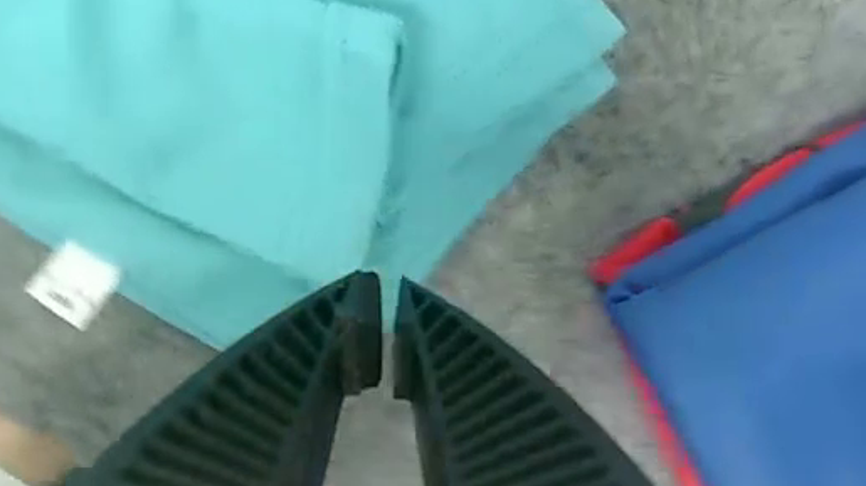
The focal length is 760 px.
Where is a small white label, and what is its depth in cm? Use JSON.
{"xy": [73, 281], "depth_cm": 18.2}
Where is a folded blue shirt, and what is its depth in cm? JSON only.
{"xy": [819, 325], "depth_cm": 20.5}
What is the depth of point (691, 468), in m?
0.21
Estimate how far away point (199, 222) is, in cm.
18.8
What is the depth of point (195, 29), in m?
0.18
